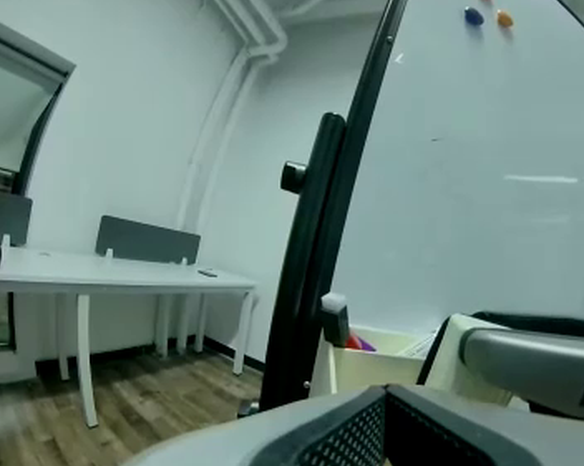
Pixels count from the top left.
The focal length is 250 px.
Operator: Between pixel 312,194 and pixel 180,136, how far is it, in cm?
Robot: about 212.3 cm
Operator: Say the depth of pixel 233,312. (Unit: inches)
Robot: about 81.2 in
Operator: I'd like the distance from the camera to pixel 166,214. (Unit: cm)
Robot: about 201.1 cm
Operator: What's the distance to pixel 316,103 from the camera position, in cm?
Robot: about 195.7 cm
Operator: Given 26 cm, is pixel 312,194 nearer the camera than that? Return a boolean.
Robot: true
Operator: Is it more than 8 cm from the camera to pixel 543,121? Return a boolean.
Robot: true
